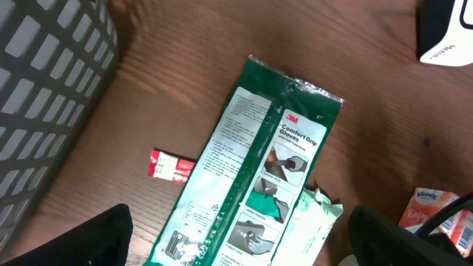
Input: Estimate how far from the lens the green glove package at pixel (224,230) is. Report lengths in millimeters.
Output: 283 millimeters.
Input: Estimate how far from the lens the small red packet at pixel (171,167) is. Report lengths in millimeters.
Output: 304 millimeters.
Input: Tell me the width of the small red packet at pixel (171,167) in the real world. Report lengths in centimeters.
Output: 3.2 centimeters.
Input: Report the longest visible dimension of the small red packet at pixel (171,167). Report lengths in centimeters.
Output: 5.2 centimeters.
